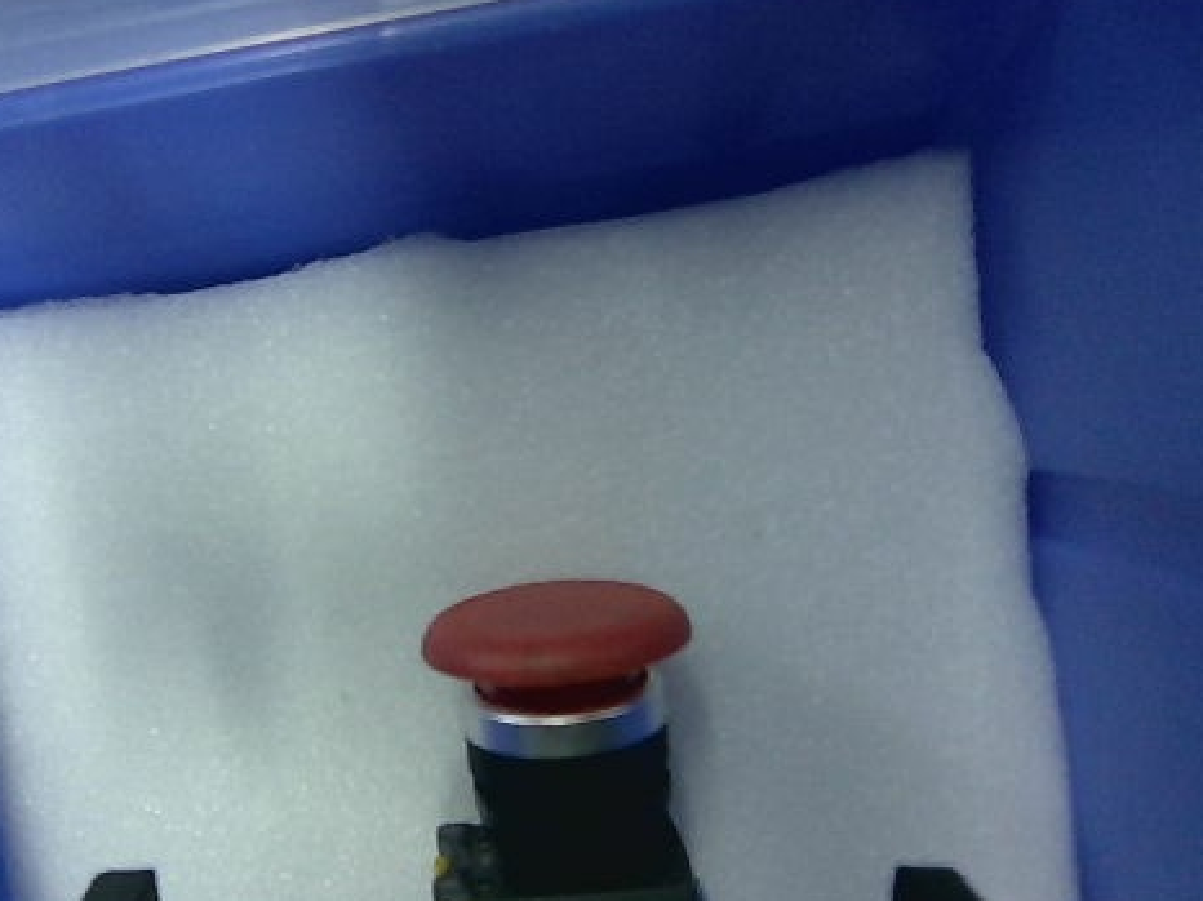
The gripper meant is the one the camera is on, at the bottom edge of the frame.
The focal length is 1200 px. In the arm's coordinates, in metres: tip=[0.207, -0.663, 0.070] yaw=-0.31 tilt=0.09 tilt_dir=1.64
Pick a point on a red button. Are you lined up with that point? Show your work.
Red button: pixel (558, 809)
Spot straight below the gripper: (534, 877)
Gap right in the image: about 0.003 m
Gap up in the image: about 0.009 m
Image right, in the arm's axes = (cos(yaw), sin(yaw)) = (cos(-0.31), sin(-0.31)) = (0.952, -0.305)
Image up, in the arm's axes = (-sin(yaw), cos(yaw)) = (0.305, 0.952)
Move = gap right * image right + gap up * image up = 0.003 * (0.952, -0.305) + 0.009 * (0.305, 0.952) = (0.006, 0.008) m
Goal = tip + move = (0.207, -0.663) + (0.006, 0.008) = (0.213, -0.655) m
Length of the move = sqrt(0.006^2 + 0.008^2) = 0.010 m
Lined up (within 0.02 m)? 0.010 < 0.02, so yes
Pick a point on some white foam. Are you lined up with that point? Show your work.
White foam: pixel (259, 512)
Spot straight below the gripper: (534, 877)
Gap right in the image: about -0.042 m
Gap up in the image: about 0.050 m
Image right, in the arm's axes = (cos(yaw), sin(yaw)) = (cos(-0.31), sin(-0.31)) = (0.952, -0.305)
Image up, in the arm's axes = (-sin(yaw), cos(yaw)) = (0.305, 0.952)
Move = gap right * image right + gap up * image up = -0.042 * (0.952, -0.305) + 0.050 * (0.305, 0.952) = (-0.025, 0.060) m
Goal = tip + move = (0.207, -0.663) + (-0.025, 0.060) = (0.182, -0.603) m
Length of the move = sqrt((-0.025)^2 + 0.060^2) = 0.065 m
Lined up (within 0.02 m)? 0.065 >= 0.02, so no
